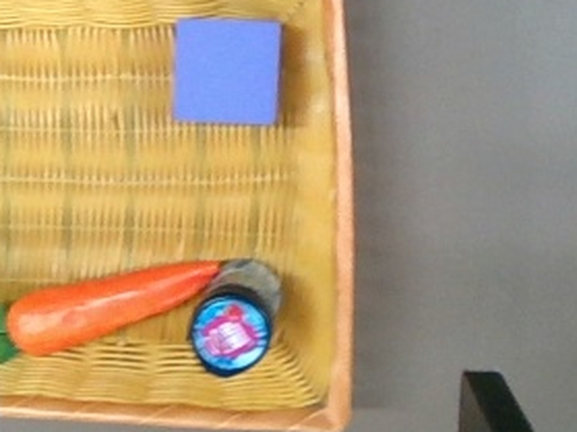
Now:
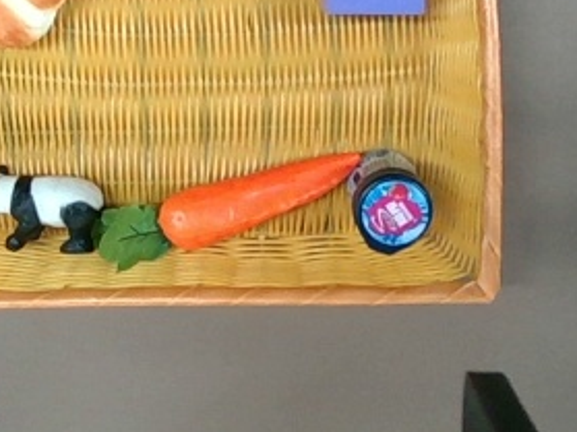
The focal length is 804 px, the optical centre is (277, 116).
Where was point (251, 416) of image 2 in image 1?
out of view
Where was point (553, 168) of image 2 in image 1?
[430, 286]
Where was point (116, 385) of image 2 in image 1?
out of view
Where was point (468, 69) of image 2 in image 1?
[323, 182]
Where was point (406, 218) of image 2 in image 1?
[240, 341]
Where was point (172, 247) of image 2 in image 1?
[19, 350]
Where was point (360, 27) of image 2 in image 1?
[226, 130]
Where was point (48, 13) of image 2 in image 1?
out of view
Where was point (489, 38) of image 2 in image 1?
[341, 152]
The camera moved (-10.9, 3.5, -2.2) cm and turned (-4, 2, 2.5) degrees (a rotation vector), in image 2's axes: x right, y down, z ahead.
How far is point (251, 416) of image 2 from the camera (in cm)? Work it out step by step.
In image 1: out of view, so can't triangulate
Depth by eye ≈ 59.6 cm
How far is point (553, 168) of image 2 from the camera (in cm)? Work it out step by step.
In image 1: (430, 286)
Lens distortion: small
Without the rotation = (430, 286) rotated by (4, -2, -2.5) degrees = (405, 221)
Parallax in x = 405 - 553 = -148 px
Pixels from centre = 405 - 277 = 128 px
Depth = (focal length × move right - pixels from centre × move ahead) / parallax = (804 × (-10.9) - 128 × (-2.2)) / (-148) = (-8763.6 - (-281.6)) / (-148) = -8482 / (-148) = 57.3 cm
